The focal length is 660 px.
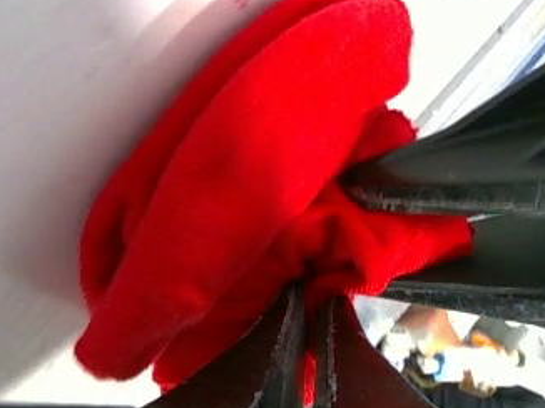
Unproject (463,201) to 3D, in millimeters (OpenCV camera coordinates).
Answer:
(39, -1, 129)

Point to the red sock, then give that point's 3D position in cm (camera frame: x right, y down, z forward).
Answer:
[244,174], at (-0.4, -0.4, 9.9)

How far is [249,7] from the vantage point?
0.099m

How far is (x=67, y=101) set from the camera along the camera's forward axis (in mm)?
82

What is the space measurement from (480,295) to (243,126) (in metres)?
0.073

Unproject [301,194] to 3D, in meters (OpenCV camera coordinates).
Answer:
(0.005, -0.002, 0.116)

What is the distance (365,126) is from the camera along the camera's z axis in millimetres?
133

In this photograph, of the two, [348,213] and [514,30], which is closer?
[348,213]

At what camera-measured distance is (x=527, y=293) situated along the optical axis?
0.448 feet

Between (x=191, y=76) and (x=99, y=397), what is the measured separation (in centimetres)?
9.4

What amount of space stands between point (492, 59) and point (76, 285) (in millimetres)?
192

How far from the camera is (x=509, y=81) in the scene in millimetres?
301

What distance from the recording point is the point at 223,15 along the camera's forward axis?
0.095 metres

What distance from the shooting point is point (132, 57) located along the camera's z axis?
0.086 meters

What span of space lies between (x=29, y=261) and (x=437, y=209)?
7.7cm

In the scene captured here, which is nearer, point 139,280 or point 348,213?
point 139,280

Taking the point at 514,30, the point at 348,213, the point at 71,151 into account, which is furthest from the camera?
the point at 514,30

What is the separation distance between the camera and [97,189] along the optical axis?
3.92 inches
